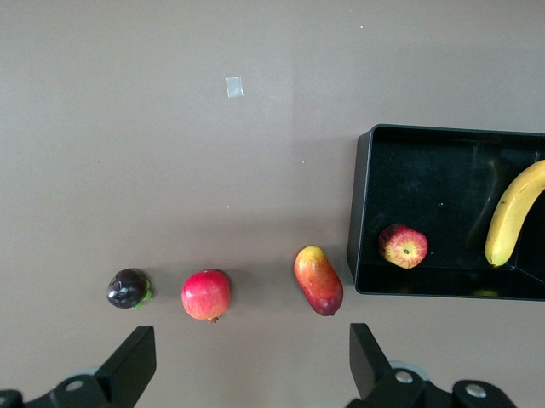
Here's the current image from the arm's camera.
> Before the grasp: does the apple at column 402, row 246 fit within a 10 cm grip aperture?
yes
